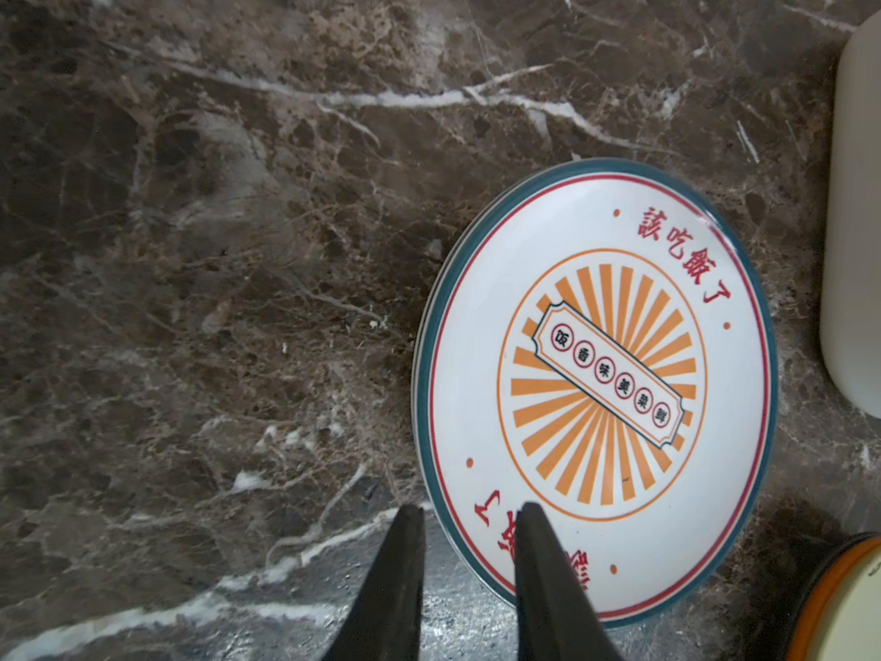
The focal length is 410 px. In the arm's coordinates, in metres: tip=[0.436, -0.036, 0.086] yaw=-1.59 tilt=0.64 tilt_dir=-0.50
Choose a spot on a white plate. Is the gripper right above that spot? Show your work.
White plate: at (537, 424)
Going straight down, the gripper lands at: (416, 463)
Offset right in the picture: about 0.056 m
Offset up in the picture: about 0.005 m
Picture right, in the arm's axes = (cos(yaw), sin(yaw)) = (cos(-1.59), sin(-1.59)) = (-0.019, -1.000)
Picture up, in the arm's axes = (-sin(yaw), cos(yaw)) = (1.000, -0.019)
Move = offset right * picture right + offset up * picture up = 0.056 * (-0.019, -1.000) + 0.005 * (1.000, -0.019) = (0.004, -0.056) m
Target = tip + move = (0.436, -0.036) + (0.004, -0.056) = (0.440, -0.092) m
Distance to move = sqrt(0.004^2 + (-0.056)^2) = 0.056 m
Lined up (within 0.02 m)? 0.056 >= 0.02, so no
